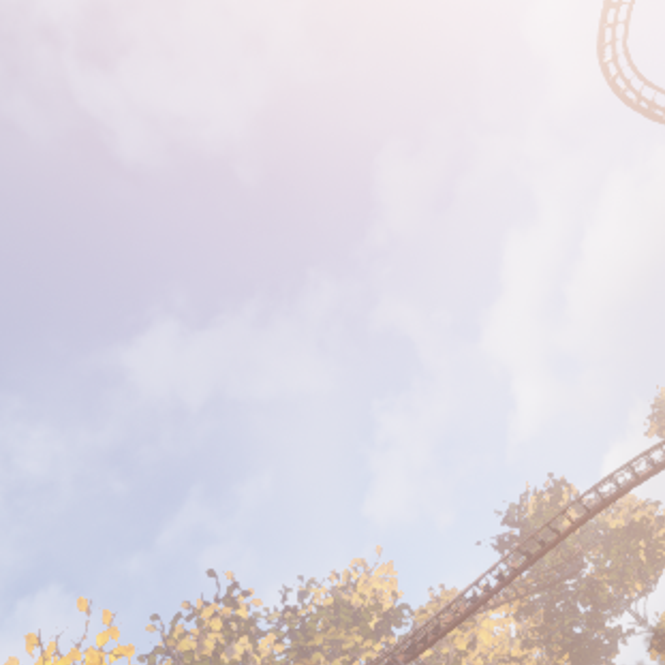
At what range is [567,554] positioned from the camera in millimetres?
59130

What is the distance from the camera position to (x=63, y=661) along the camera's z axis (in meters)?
18.7

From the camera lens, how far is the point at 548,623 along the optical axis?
59905 mm

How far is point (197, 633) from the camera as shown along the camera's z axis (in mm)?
63229

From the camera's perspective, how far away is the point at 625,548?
5792 centimetres

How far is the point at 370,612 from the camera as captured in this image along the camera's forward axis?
206 feet

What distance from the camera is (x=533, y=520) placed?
61.4 m

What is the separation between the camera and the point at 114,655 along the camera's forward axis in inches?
788

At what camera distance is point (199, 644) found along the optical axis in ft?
199
